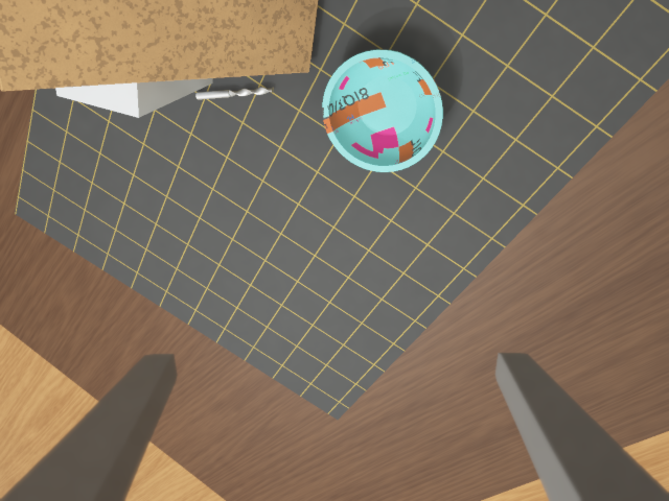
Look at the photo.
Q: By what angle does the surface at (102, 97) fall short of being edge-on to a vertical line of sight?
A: About 90°.
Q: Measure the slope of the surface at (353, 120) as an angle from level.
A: About 38°.
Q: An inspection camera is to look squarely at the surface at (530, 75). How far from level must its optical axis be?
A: About 90°.
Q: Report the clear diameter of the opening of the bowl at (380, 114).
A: About 7.1 centimetres.
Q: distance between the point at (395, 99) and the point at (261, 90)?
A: About 9.9 centimetres.
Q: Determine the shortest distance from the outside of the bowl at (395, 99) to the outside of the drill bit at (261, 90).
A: About 4.8 centimetres.
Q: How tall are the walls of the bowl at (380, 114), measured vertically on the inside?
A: About 2.1 centimetres.
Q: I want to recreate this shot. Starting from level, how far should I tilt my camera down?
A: About 55°.
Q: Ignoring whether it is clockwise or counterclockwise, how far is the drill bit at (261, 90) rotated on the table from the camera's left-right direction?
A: About 8°.
